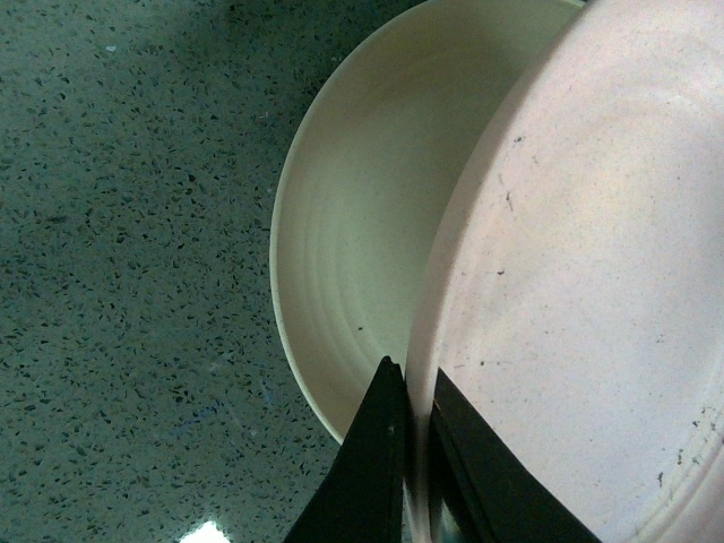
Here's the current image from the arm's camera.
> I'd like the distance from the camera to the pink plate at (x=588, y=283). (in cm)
Close to 12.5 cm.
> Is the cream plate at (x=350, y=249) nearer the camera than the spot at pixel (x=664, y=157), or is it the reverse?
The spot at pixel (x=664, y=157), it seems.
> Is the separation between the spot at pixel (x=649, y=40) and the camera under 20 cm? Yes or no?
yes
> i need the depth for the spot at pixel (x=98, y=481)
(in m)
Around 0.171 m.
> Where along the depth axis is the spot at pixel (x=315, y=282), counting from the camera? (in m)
The depth is 0.180 m.
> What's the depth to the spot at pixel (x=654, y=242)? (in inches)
Approximately 5.3 in.
